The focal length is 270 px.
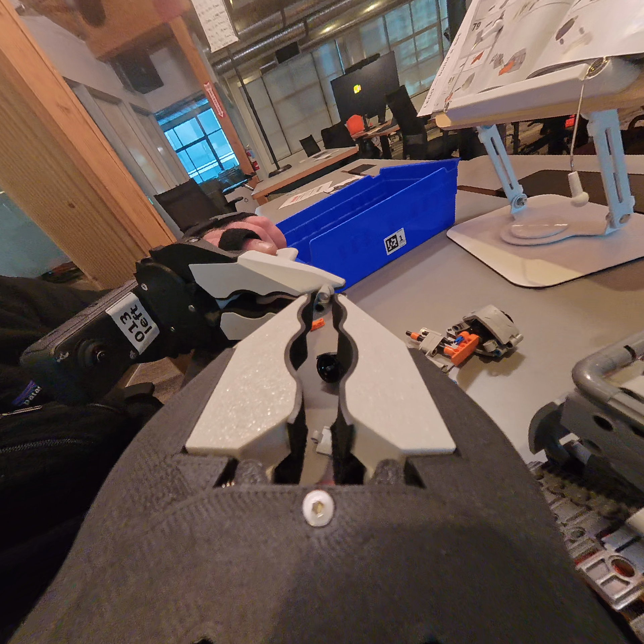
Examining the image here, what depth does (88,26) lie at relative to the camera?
354.0 cm

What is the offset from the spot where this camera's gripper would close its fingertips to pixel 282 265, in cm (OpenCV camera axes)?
(-2.4, -1.9, 0.7)

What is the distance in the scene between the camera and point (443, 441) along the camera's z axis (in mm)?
65

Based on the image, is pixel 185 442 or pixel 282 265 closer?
pixel 185 442

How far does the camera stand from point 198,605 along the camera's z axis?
3.9 centimetres

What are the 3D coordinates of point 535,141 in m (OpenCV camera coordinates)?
(1.842, -1.561, 2.335)

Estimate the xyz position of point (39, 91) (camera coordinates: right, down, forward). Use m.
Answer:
(-0.523, -0.426, 0.500)

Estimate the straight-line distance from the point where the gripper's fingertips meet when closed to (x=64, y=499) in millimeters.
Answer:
299

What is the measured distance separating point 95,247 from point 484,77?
0.78 metres

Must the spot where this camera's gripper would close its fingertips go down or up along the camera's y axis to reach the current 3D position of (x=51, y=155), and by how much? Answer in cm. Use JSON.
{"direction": "up", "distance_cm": 30.8}

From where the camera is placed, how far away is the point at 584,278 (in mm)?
279

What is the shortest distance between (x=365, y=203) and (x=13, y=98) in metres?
0.67

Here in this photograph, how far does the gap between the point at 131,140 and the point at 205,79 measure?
139.7 centimetres

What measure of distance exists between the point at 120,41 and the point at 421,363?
19.361ft

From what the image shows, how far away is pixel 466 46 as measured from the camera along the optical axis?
378 millimetres

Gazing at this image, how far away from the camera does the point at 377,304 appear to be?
0.38 m

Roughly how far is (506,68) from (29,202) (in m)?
0.84

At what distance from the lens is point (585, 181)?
42.8cm

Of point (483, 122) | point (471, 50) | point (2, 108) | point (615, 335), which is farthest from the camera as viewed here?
point (2, 108)

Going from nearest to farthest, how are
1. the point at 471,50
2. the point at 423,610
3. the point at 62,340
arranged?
1. the point at 423,610
2. the point at 62,340
3. the point at 471,50

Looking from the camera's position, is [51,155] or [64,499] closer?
[64,499]

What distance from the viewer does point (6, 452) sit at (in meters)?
0.22

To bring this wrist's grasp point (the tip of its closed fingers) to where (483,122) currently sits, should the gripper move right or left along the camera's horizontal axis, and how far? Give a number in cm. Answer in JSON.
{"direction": "right", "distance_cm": 19.3}

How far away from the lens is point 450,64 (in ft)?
1.33

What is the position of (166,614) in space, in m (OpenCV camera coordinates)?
(-0.022, 0.041, 0.038)

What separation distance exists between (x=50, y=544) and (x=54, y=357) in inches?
7.52
